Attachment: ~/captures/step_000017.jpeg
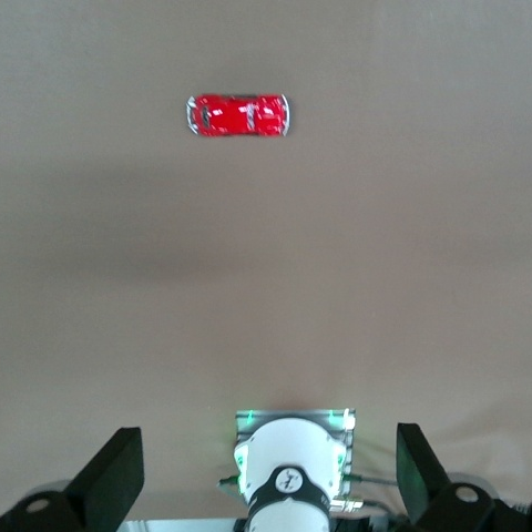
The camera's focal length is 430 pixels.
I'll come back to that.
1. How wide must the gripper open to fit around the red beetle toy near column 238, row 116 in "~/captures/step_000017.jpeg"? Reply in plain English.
The estimated width of the red beetle toy near column 238, row 116 in "~/captures/step_000017.jpeg" is 1.6 inches.
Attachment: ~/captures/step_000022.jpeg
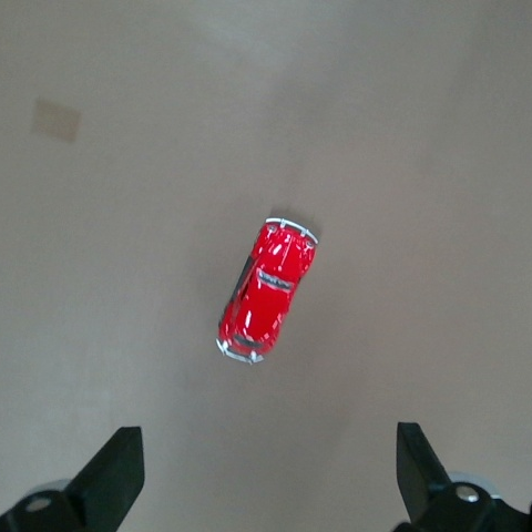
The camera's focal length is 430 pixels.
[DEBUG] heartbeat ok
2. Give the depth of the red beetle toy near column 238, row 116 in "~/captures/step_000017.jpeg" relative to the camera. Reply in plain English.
The estimated depth of the red beetle toy near column 238, row 116 in "~/captures/step_000017.jpeg" from the camera is 19.2 inches.
